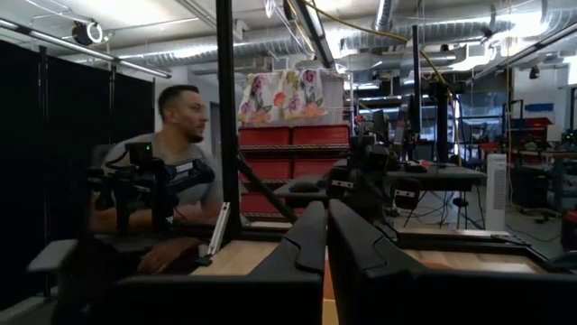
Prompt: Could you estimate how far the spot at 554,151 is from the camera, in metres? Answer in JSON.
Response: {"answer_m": 3.60}

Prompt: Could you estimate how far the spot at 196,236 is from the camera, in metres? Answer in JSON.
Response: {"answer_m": 0.84}

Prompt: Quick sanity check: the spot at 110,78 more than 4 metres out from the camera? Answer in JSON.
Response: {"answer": false}

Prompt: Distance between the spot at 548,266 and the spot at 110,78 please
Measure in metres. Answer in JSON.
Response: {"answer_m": 2.90}

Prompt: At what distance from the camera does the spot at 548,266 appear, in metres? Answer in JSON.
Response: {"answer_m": 0.58}

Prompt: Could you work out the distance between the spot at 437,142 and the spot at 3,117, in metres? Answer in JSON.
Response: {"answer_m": 2.41}

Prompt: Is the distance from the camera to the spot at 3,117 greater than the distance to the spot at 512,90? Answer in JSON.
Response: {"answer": false}

